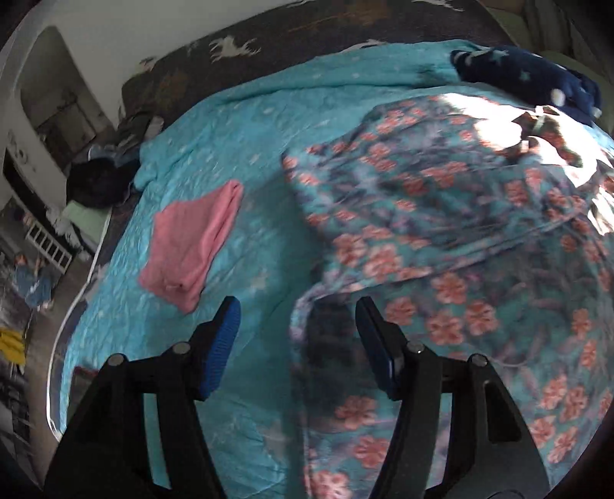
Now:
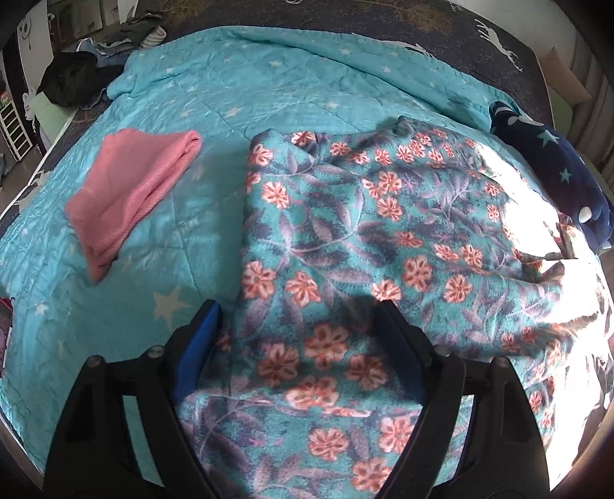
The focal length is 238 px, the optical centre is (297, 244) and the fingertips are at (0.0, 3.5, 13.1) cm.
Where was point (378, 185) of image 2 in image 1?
[372, 157]
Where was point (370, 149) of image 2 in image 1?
[358, 137]
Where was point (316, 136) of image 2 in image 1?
[321, 146]
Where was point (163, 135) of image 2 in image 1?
[207, 194]
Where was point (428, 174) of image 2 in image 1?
[405, 133]
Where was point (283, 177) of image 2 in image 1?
[309, 173]
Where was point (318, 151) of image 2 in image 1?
[326, 153]
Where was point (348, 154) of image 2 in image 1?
[345, 147]
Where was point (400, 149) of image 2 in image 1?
[380, 127]
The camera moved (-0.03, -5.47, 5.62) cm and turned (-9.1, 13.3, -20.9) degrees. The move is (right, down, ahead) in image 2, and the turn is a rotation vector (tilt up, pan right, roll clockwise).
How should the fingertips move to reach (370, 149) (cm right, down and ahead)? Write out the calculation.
Match in image 1: (358, 137)
Lens distortion: noticeable, but triangulation still works here
Corrected for the turn = (358, 137) rotated by (9.1, -13.3, 20.9) degrees = (347, 116)
Parallax in y = 116 - 149 = -33 px
Pixels from centre = 116 - 244 = -128 px
Depth = (focal length × move down - pixels from centre × move ahead) / parallax = (238 × (-5.47) - (-128) × 5.62) / (-33) = (-1301.86 - (-719.36)) / (-33) = -582.5 / (-33) = 17.7 cm
Right of the camera ≈ 5.9 cm
Down from the camera ≈ -7.7 cm
From the fingertips = (right, down, depth) - fingertips = (5.9, -7.7, 17.7) - (0.0, 3.5, 13.1) = (5.9, -11.2, 4.6) cm
Would closing now pinch that exact spot? no
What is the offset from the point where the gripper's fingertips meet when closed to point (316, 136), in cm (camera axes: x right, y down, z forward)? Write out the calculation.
Match in image 1: (321, 146)
Lens distortion: small
Corrected for the turn = (321, 146) rotated by (9.1, -13.3, 20.9) degrees = (309, 107)
Parallax in y = 107 - 136 = -29 px
Pixels from centre = 107 - 244 = -137 px
Depth = (focal length × move down - pixels from centre × move ahead) / parallax = (238 × (-5.47) - (-137) × 5.62) / (-29) = (-1301.86 - (-769.94)) / (-29) = -531.92 / (-29) = 18.3 cm
Right of the camera ≈ 1.5 cm
Down from the camera ≈ -8.9 cm
From the fingertips = (right, down, depth) - fingertips = (1.5, -8.9, 18.3) - (0.0, 3.5, 13.1) = (1.5, -12.4, 5.2) cm
Would closing now pinch that exact spot? no
